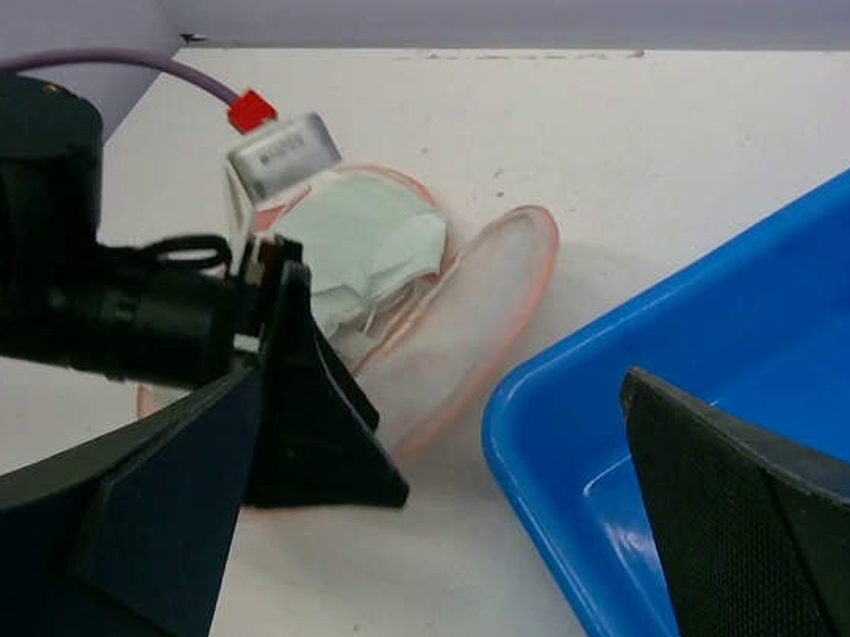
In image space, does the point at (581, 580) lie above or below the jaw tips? Below
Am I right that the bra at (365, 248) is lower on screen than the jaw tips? No
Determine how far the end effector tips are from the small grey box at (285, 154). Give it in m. 0.146 m
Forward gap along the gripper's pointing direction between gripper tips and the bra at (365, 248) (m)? 0.277 m
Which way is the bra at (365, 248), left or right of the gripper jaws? Left
